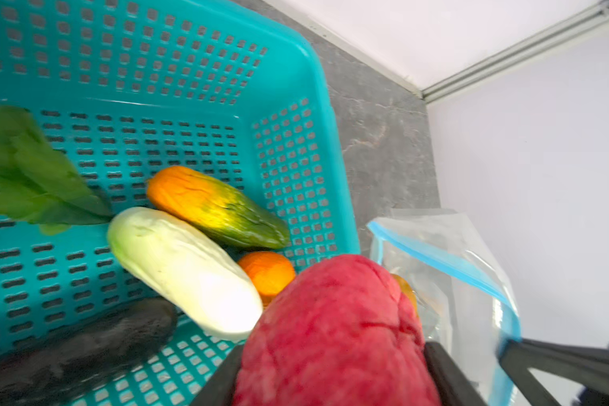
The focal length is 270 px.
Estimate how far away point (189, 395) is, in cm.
16.9
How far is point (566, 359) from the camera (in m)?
0.152
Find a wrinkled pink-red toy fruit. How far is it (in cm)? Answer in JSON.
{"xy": [335, 387], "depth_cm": 5.8}
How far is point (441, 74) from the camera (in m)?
0.681
